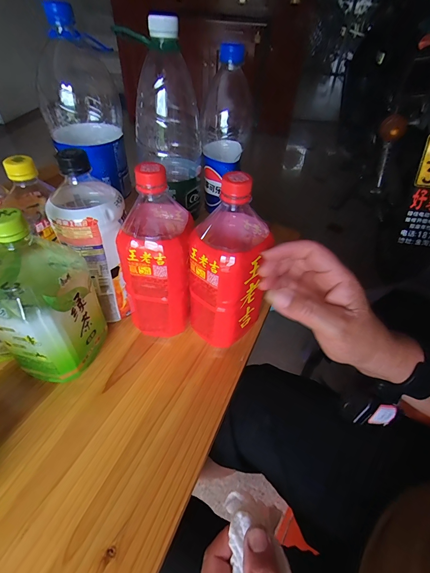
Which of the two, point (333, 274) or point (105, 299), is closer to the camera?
point (333, 274)

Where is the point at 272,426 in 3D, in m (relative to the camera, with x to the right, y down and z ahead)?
(0.080, 0.197, 0.422)

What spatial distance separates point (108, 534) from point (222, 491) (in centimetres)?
58.5

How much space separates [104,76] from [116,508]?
1.648 ft

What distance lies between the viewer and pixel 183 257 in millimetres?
329

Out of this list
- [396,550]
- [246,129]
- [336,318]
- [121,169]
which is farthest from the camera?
[246,129]

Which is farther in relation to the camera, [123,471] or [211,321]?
[211,321]

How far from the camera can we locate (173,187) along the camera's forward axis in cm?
41.0

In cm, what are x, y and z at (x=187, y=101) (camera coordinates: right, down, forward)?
(-3.4, -23.5, 38.2)

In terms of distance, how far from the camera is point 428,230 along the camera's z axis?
92.9cm

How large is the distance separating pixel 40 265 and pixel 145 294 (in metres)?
0.129

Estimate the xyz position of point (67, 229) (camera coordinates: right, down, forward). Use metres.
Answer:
(-0.156, -0.060, 0.319)

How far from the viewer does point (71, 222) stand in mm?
313

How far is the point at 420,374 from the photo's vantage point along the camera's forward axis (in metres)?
0.271

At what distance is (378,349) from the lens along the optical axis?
248 mm

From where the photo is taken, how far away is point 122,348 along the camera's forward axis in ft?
1.326

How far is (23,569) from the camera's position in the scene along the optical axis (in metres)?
0.246

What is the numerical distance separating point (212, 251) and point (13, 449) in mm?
289

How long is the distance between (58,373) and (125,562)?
0.608ft

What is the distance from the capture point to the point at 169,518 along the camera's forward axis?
27.8cm

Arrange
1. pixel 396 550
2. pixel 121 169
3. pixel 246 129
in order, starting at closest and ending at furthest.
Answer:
pixel 396 550
pixel 121 169
pixel 246 129

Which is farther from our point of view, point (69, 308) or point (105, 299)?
point (105, 299)

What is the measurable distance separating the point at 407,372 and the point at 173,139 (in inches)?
16.25
